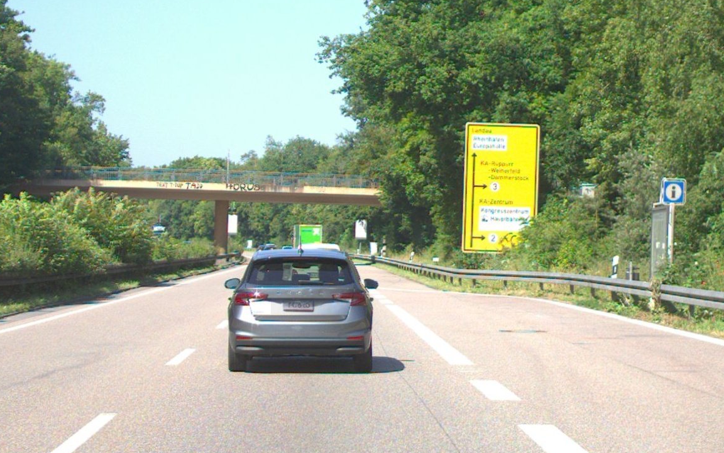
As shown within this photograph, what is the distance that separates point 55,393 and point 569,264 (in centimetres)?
5112

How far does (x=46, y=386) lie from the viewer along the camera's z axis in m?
22.5

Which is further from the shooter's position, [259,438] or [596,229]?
[596,229]

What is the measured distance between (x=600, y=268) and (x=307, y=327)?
40.0 metres

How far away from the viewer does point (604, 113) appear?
262ft

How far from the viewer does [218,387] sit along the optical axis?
2271 centimetres

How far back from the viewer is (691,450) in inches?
629

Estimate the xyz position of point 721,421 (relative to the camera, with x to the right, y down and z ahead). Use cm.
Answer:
(309, 166, 1851)

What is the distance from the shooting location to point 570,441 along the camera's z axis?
1677 cm

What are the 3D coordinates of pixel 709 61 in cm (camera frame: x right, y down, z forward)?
(902, -426, 5601)

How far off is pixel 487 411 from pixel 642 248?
42802mm

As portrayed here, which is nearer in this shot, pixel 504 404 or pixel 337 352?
pixel 504 404

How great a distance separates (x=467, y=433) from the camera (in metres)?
17.5

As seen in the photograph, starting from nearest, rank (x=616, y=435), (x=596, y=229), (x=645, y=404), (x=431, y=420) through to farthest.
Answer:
(x=616, y=435)
(x=431, y=420)
(x=645, y=404)
(x=596, y=229)

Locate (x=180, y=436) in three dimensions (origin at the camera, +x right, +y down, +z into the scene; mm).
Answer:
(-1432, 1642, 16948)

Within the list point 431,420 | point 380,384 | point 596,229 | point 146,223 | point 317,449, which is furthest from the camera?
point 146,223

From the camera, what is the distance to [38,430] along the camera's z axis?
17.5 m

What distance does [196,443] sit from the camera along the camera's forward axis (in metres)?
16.3

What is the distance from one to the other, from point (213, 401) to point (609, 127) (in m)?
60.4

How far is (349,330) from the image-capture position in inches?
935

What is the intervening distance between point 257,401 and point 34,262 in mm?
28796

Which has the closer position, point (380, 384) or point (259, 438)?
point (259, 438)

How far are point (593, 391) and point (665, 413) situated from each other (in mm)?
3101
